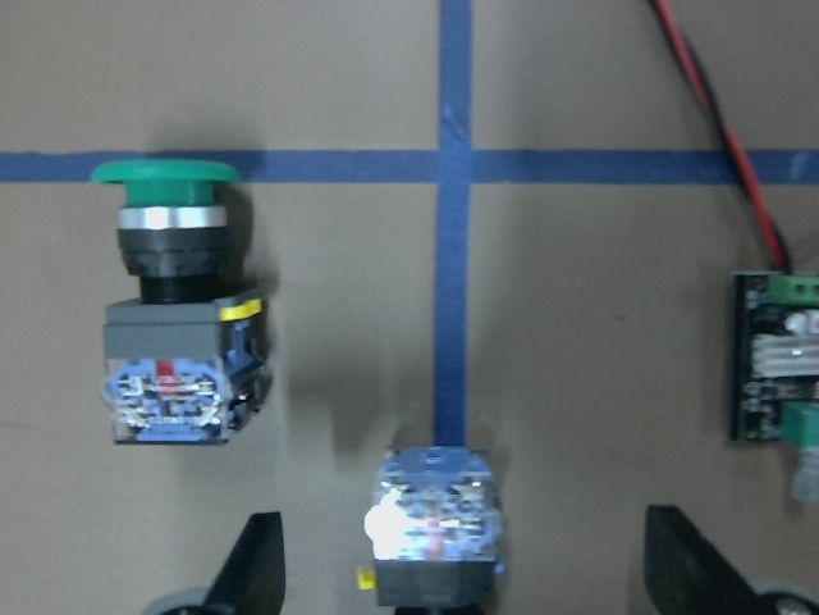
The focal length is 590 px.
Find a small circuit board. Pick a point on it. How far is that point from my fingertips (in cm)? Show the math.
Where the fingertips would meet: pixel (459, 522), depth ≈ 16.0 cm
Small circuit board: pixel (774, 340), depth ≈ 16.5 cm
Forward = object depth − fingertip depth = 16.5 − 16.0 = 0.5 cm
Right of the fingertips ≈ 8.9 cm
Down from the fingertips ≈ -4.9 cm
Total distance = √(forward² + right² + down²) = √(0.5² + 8.9² + (-4.9)²) = 10.2 cm
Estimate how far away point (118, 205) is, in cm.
18.9
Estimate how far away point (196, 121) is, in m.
0.18
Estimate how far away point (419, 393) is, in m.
0.19
